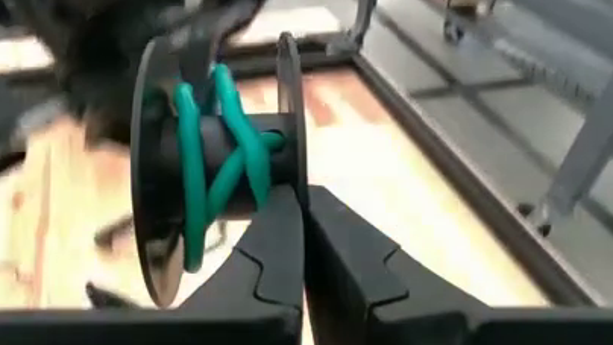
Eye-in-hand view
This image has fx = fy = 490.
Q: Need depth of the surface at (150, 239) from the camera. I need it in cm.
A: 11.1 centimeters
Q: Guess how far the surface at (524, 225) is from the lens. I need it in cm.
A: 48.3 centimeters
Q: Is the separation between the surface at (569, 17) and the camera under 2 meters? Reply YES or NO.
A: YES
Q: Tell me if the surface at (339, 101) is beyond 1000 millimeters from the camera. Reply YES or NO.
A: NO
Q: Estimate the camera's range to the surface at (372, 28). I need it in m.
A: 2.451 meters
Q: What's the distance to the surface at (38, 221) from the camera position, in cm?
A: 43.9 centimeters
